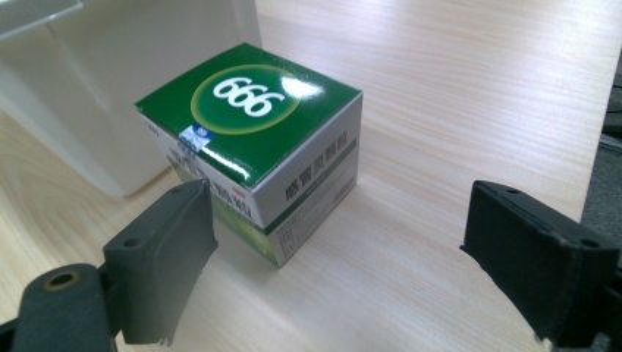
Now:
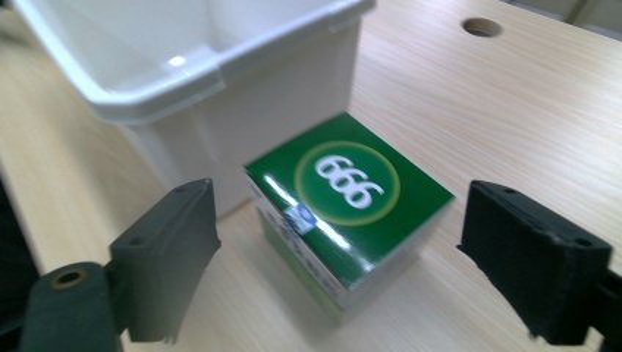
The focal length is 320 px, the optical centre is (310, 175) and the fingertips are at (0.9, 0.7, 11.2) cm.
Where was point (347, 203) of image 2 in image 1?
[246, 115]
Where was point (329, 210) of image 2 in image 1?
[226, 124]
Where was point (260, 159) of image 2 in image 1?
[153, 93]
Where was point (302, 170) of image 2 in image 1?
[199, 96]
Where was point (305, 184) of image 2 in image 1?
[202, 107]
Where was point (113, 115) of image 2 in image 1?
out of view
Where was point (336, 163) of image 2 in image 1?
[235, 84]
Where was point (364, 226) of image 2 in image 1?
[264, 130]
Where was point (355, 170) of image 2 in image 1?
[255, 86]
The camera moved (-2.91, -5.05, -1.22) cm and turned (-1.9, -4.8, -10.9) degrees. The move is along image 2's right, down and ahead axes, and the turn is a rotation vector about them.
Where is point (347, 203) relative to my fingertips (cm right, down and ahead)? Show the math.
In image 1: (246, 115)
Lens distortion: small
Without the rotation = (246, 115) rotated by (1.9, 4.8, 10.9) degrees = (286, 96)
Parallax in y = 96 - 203 = -107 px
Pixels from centre = 96 - 175 = -79 px
Depth = (focal length · move down - pixels from centre · move ahead) / parallax = (320 · (-5.05) - (-79) · (-1.22)) / (-107) = (-1616 - 96.38) / (-107) = -1712.38 / (-107) = 16.0 cm
Right of the camera = (x - centre x) · depth / focal length = (347 - 310) · 16.0 / 320 = 1.9 cm
Down from the camera = (y - centre y) · depth / focal length = (203 - 175) · 16.0 / 320 = 1.4 cm
From the fingertips = (right, down, depth) - fingertips = (1.9, 1.4, 16.0) - (0.9, 0.7, 11.2) = (1.0, 0.7, 4.8) cm
Between the fingers? no
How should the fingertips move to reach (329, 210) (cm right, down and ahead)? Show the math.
In image 1: (226, 124)
Lens distortion: small
Without the rotation = (226, 124) rotated by (1.9, 4.8, 10.9) degrees = (265, 102)
Parallax in y = 102 - 210 = -108 px
Pixels from centre = 102 - 175 = -73 px
Depth = (focal length · move down - pixels from centre · move ahead) / parallax = (320 · (-5.05) - (-73) · (-1.22)) / (-108) = (-1616 - 89.06) / (-108) = -1705.06 / (-108) = 15.8 cm
Right of the camera = (x - centre x) · depth / focal length = (329 - 310) · 15.8 / 320 = 0.9 cm
Down from the camera = (y - centre y) · depth / focal length = (210 - 175) · 15.8 / 320 = 1.7 cm
From the fingertips = (right, down, depth) - fingertips = (0.9, 1.7, 15.8) - (0.9, 0.7, 11.2) = (0.0, 1.0, 4.6) cm
Between the fingers? no
